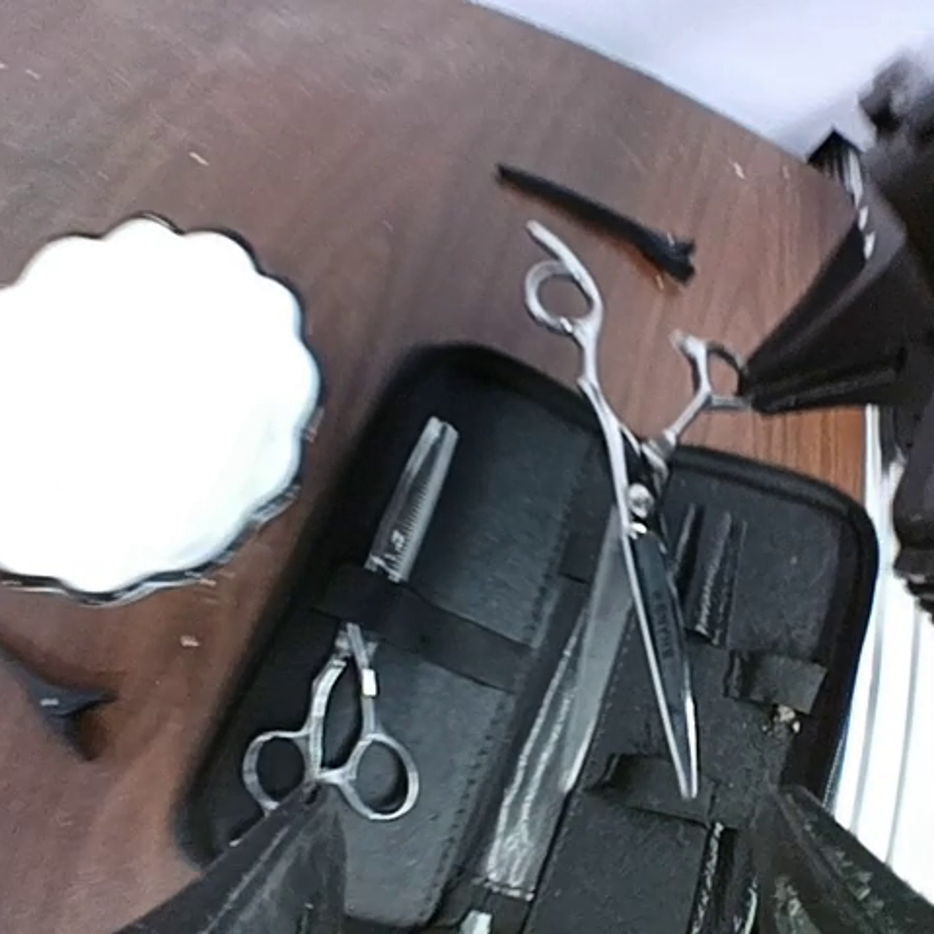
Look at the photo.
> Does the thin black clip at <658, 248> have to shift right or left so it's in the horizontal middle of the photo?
left
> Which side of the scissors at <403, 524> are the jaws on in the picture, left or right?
right
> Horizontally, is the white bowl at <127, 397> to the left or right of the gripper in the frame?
left
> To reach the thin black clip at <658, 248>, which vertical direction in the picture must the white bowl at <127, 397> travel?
up
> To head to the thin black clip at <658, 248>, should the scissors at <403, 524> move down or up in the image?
up
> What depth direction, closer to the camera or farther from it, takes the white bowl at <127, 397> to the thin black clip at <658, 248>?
farther
